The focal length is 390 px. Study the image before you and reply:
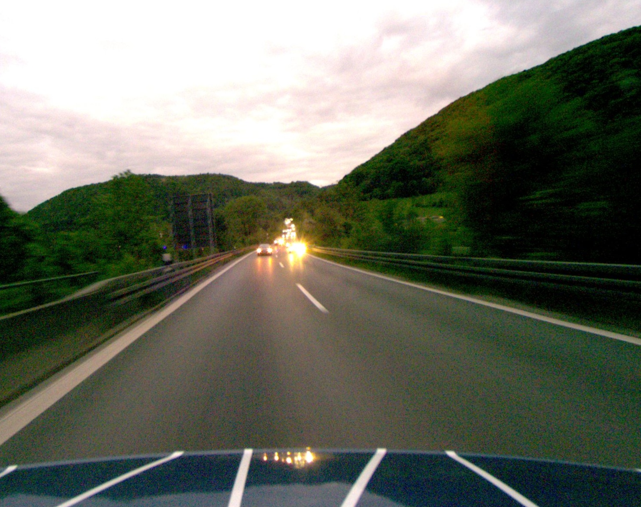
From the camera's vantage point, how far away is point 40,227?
2248 centimetres

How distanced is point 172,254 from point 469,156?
34.3m

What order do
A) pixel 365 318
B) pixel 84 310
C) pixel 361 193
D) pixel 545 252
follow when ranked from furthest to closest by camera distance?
pixel 361 193 > pixel 545 252 > pixel 365 318 > pixel 84 310

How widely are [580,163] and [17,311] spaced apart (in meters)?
19.8

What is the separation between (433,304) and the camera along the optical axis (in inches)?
454

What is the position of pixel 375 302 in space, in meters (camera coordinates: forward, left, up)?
(11.91, -1.48, -1.42)

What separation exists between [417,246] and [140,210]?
82.6 feet

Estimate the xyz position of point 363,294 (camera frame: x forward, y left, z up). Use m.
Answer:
(13.94, -1.34, -1.39)

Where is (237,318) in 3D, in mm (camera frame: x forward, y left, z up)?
(9231, 2027, -1557)

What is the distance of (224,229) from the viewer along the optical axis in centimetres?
7524

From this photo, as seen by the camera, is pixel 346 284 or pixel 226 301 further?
pixel 346 284

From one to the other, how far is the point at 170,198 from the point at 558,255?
1379 inches

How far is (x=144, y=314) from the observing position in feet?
30.1

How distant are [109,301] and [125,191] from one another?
1262 inches

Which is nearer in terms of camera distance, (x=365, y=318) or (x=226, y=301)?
(x=365, y=318)

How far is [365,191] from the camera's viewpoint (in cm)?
7532

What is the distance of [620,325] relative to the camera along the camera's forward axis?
8.00m

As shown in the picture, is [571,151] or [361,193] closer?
[571,151]

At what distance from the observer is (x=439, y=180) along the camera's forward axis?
1686 cm

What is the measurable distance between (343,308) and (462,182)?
30.6ft

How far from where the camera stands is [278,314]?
10.00 metres

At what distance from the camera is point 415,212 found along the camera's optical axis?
151 feet

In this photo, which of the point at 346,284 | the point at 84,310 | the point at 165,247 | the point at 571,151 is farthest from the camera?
the point at 165,247
